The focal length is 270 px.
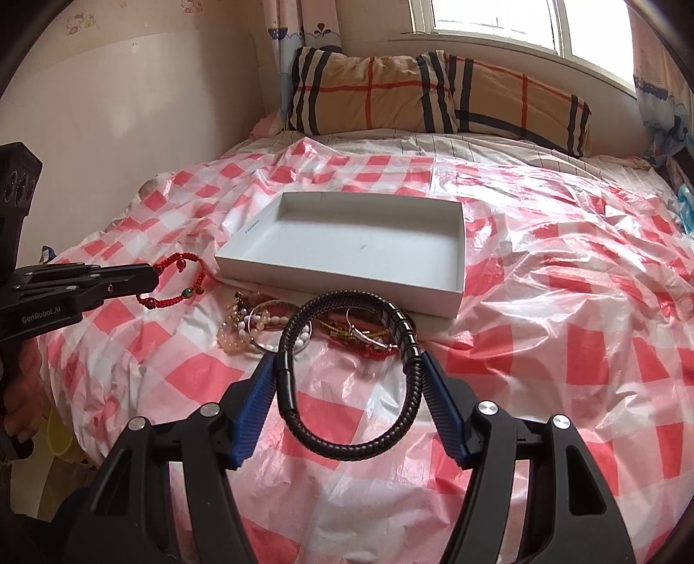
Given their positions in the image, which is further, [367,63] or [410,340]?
[367,63]

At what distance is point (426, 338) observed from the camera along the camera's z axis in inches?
9.06

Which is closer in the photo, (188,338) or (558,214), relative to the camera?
(188,338)

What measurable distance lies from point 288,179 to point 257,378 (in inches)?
24.50

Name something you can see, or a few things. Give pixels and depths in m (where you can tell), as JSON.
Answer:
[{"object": "stiff black bracelet", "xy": [347, 369]}, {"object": "empty white box", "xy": [347, 256], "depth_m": 0.328}]

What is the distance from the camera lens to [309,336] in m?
0.241

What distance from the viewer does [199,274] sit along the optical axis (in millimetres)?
327

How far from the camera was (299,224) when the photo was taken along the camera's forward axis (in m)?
0.397

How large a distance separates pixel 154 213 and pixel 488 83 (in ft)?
3.677

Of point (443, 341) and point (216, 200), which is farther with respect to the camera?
point (216, 200)

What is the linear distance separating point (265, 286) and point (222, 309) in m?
0.058

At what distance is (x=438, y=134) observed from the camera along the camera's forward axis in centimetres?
74.5

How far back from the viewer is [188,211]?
0.528 meters

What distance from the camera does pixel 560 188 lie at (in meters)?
0.428

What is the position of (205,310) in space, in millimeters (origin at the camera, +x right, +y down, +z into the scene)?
(-166, 22, 279)

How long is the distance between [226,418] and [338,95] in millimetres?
1020

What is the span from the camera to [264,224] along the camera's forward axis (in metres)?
0.391

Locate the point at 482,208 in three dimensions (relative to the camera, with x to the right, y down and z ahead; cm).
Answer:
(21.1, -13.0, 37.0)
